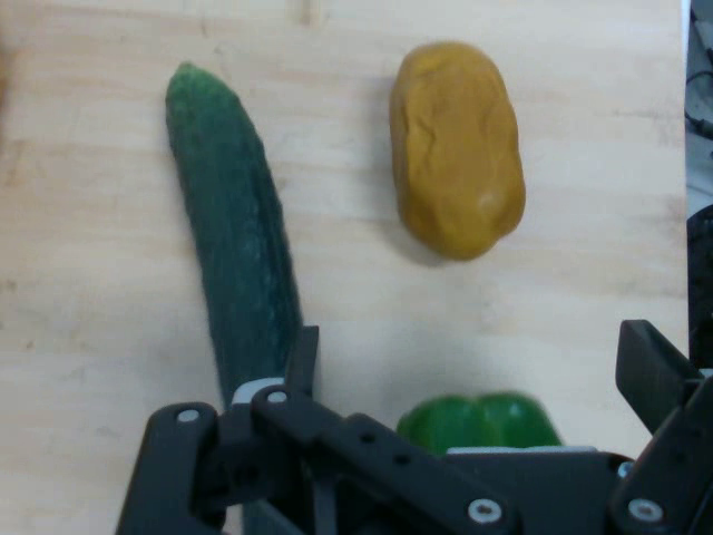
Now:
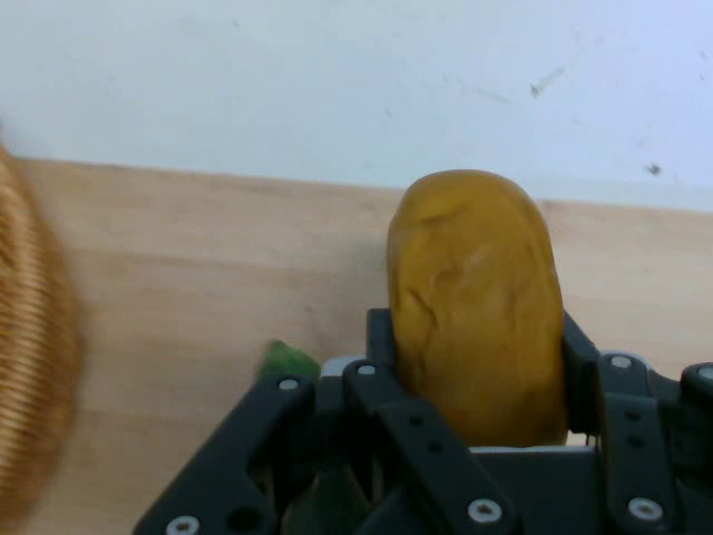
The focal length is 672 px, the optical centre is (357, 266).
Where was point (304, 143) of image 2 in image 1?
out of view
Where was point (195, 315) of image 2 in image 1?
[112, 59]
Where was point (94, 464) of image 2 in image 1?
[22, 185]
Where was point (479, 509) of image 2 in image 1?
on the gripper
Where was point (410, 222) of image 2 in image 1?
moved
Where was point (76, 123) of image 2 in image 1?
out of view
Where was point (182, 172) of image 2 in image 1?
out of view
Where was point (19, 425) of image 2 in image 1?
out of view
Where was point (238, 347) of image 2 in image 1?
[154, 86]
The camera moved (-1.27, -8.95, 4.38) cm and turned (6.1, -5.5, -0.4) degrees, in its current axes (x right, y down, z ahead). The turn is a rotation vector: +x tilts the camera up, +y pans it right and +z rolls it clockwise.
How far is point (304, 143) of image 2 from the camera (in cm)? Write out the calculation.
In image 1: out of view, so can't triangulate
Estimated depth ≈ 34.6 cm
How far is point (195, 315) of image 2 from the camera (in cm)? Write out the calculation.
In image 1: (112, 59)
Lens distortion: small
Corrected for the turn = (112, 59) rotated by (-6.1, 5.5, 0.4) degrees = (189, 139)
Parallax in y = 139 - 315 = -176 px
Pixels from centre = 139 - 266 = -127 px
Depth = (focal length × move down - pixels from centre × move ahead) / parallax = (672 × (-8.95) - (-127) × 4.38) / (-176) = (-6014.4 - (-556.26)) / (-176) = -5458.14 / (-176) = 31.0 cm
